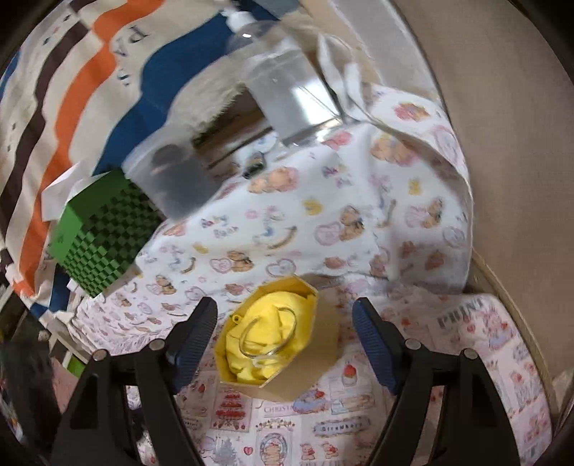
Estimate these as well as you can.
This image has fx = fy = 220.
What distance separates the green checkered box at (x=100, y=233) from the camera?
21.6 centimetres
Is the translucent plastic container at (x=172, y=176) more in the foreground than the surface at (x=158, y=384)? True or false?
false
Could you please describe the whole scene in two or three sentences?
Two black gripper fingers reach over a surface covered with a pale cloth printed with small colorful pictures, with an open yellow, many-sided box between them. Behind it are a green checkered box, a translucent plastic container and a clear bottle with a white top. Striped fabric fills the upper left, and a plain grayish-beige surface is on the right.
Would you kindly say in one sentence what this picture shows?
It shows a black two-fingered gripper in front of an open yellow box on a printed cloth, with a few containers behind it.
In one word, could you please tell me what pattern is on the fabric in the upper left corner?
Stripes
